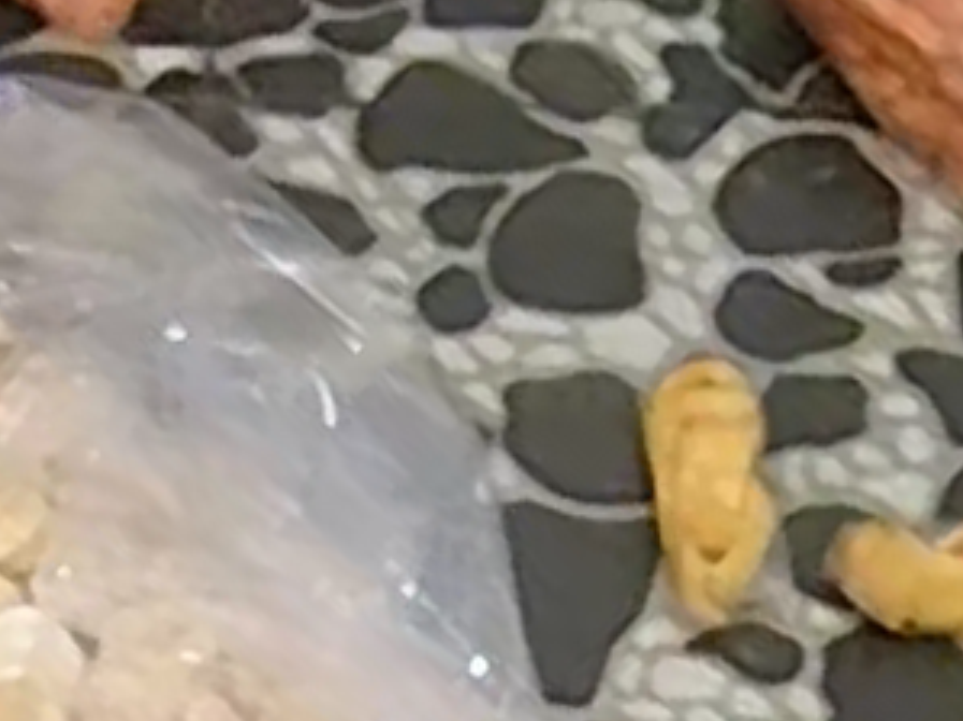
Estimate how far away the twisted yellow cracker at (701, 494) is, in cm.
90.2
